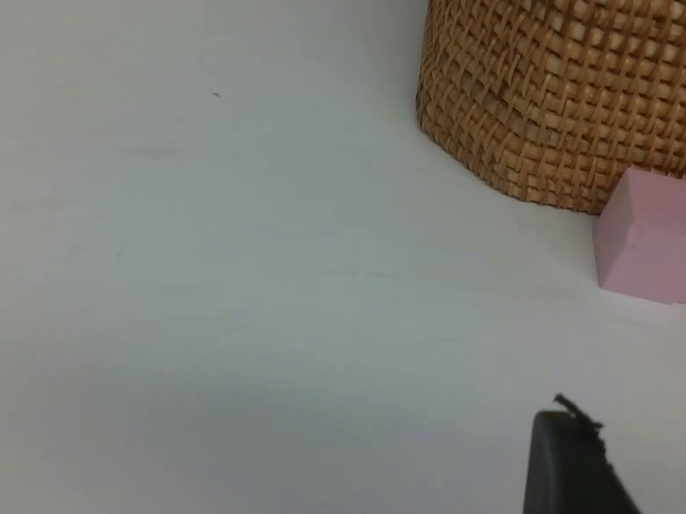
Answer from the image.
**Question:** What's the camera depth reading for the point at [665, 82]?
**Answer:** About 29.6 cm

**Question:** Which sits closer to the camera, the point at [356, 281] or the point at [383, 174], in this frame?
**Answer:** The point at [356, 281]

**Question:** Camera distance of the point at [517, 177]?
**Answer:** About 32.9 cm

